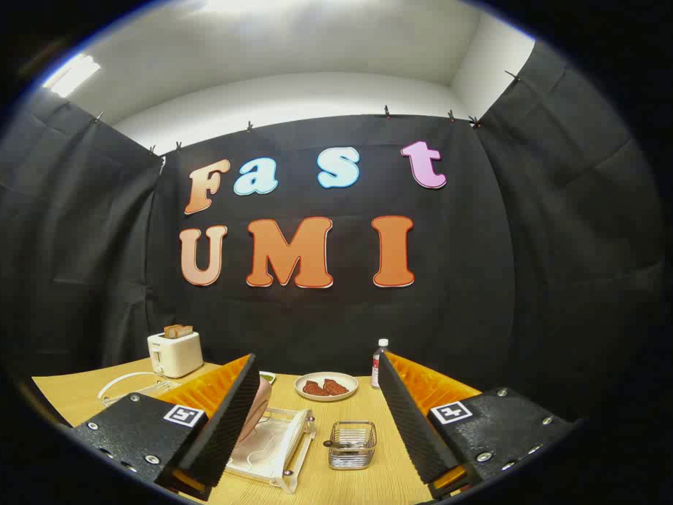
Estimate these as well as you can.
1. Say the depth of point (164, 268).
98.4 centimetres
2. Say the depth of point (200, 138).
116.3 centimetres
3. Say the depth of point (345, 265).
87.3 centimetres
